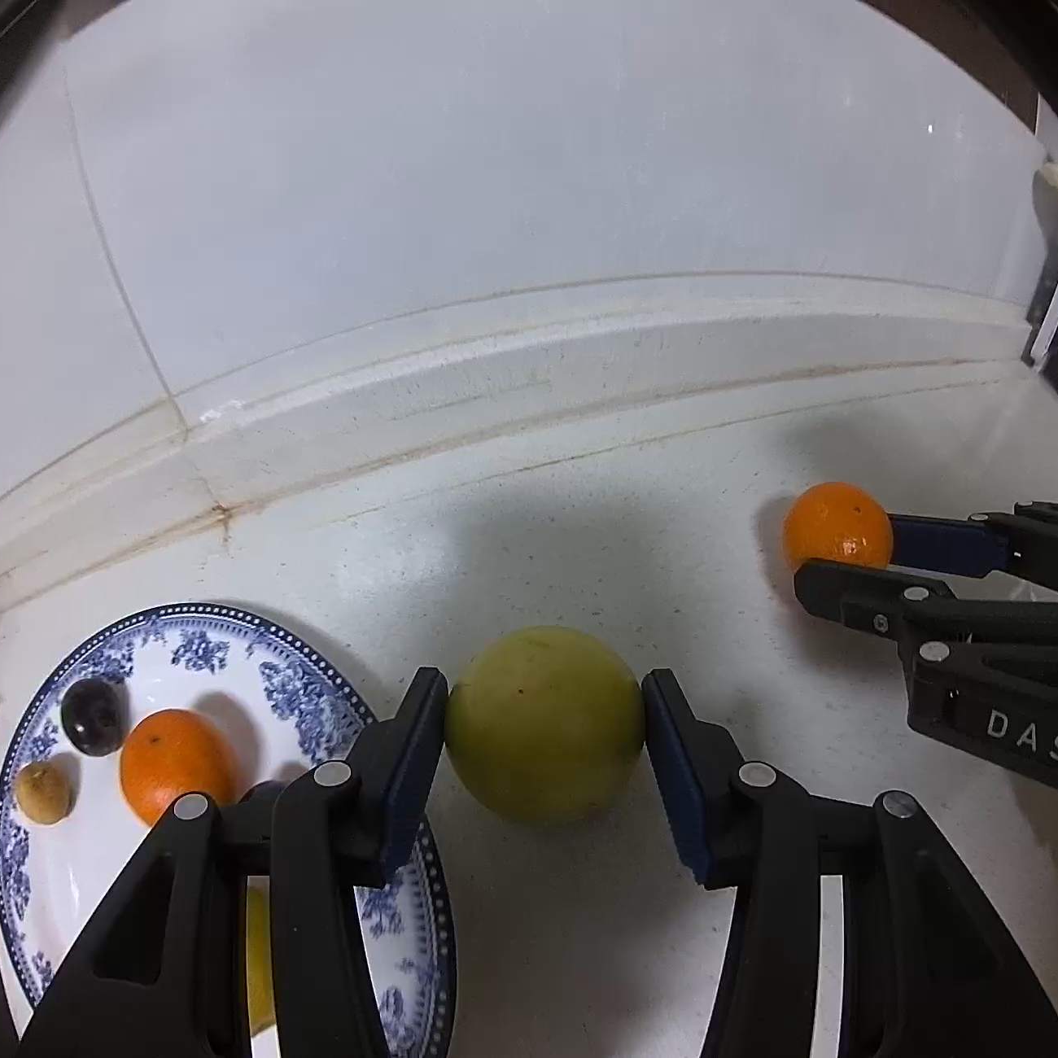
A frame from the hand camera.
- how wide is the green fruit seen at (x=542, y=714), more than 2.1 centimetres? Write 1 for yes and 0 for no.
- 1
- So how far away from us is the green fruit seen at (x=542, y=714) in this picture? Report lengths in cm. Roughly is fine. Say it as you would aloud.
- nine centimetres
